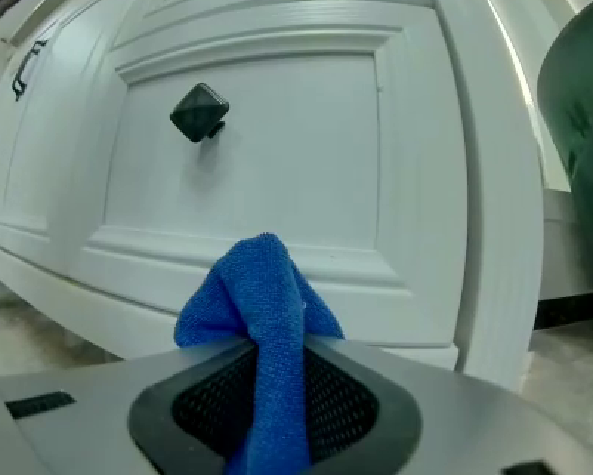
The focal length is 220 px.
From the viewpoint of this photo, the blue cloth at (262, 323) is 91 mm away.
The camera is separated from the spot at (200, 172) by 128 mm.
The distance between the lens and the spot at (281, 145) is 120 mm.
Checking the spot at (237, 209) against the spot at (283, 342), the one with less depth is the spot at (283, 342).
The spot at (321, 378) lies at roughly 80 mm from the camera.
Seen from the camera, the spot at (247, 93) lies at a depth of 122 mm.
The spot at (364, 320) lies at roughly 111 mm from the camera.
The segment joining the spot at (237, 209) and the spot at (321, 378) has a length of 95 mm.
